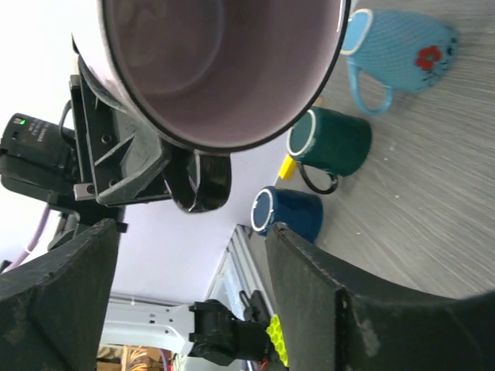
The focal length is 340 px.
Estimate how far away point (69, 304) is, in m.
0.089
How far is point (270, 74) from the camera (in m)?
0.142
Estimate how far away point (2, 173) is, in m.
0.285
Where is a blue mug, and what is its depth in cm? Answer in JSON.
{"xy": [401, 44], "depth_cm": 36.0}
